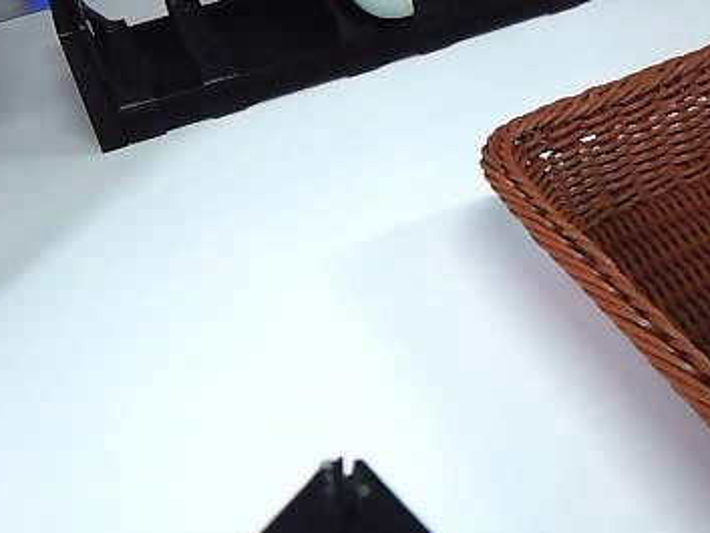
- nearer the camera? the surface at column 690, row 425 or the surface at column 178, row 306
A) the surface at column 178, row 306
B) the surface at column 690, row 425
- B)
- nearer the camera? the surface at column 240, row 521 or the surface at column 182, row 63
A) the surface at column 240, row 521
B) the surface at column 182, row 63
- A)
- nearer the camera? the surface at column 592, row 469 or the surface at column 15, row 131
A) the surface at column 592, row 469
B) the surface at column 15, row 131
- A)
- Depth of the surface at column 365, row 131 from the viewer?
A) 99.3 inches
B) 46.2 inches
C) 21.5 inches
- C)
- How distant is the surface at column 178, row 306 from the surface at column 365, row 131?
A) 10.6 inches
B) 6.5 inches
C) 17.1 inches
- B)
